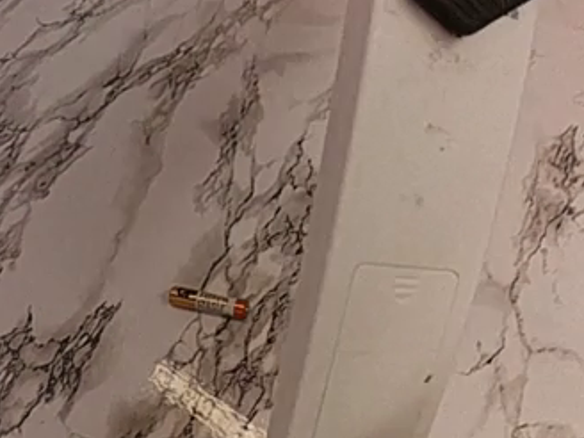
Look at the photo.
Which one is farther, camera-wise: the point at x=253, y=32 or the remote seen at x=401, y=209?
The point at x=253, y=32
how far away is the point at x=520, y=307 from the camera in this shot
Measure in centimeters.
30.9 cm
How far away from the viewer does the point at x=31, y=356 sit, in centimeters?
31.6 cm
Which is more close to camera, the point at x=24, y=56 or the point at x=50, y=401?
The point at x=50, y=401
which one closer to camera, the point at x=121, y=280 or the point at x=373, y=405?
The point at x=373, y=405
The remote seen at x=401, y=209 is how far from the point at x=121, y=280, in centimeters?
25.6 cm
